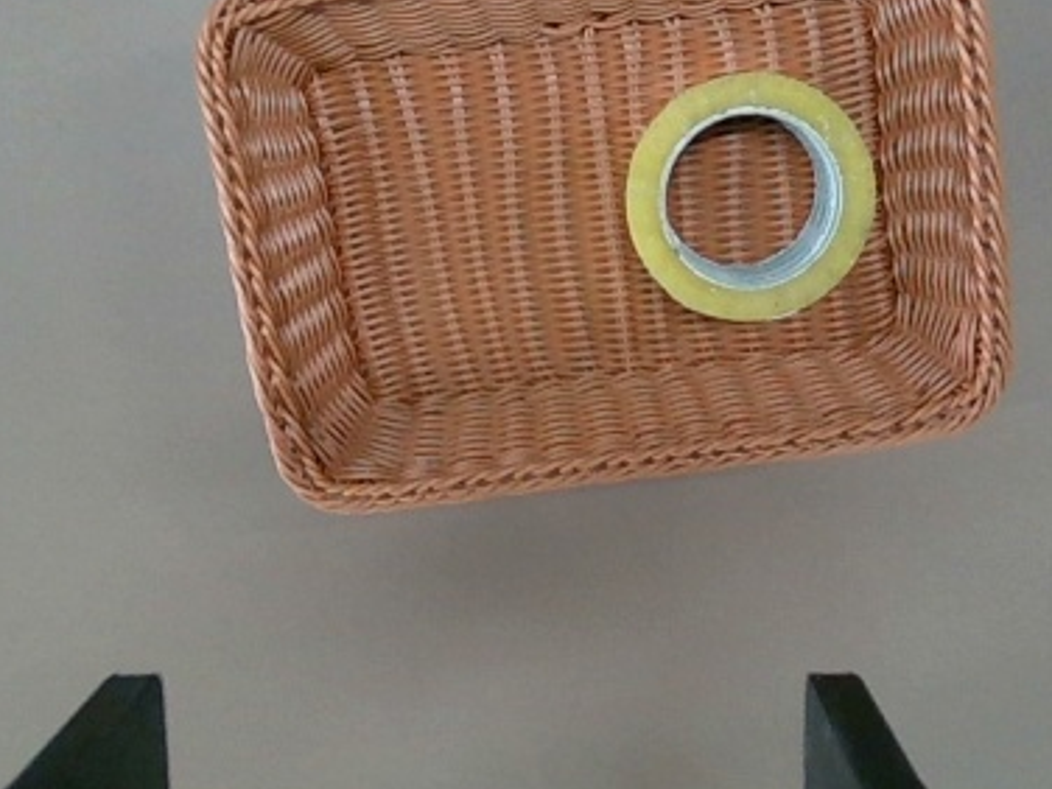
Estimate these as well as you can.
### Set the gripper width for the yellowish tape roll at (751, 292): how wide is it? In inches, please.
~4.3 in

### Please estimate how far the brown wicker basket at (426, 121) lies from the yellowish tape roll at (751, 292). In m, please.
~0.177 m

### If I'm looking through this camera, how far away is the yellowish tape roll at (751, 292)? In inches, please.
~19.5 in

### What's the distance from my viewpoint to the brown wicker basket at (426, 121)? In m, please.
~0.530 m

